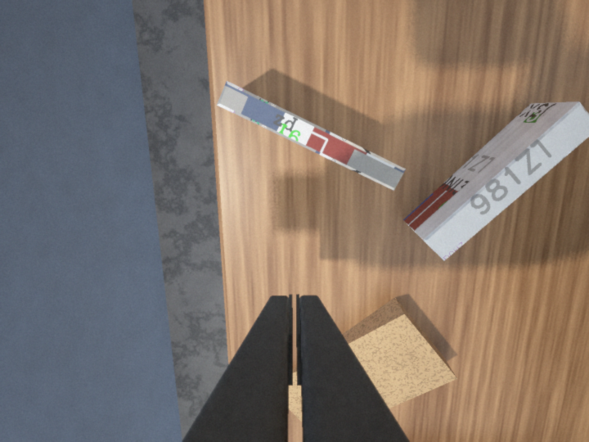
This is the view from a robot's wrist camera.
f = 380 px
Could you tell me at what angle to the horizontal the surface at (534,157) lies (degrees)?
0°
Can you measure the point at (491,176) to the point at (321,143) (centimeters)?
6.5 centimeters
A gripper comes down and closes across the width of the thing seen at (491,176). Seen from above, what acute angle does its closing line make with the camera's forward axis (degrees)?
45°
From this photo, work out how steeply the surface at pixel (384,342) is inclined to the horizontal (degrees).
11°
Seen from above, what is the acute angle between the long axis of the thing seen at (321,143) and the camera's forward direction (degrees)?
63°
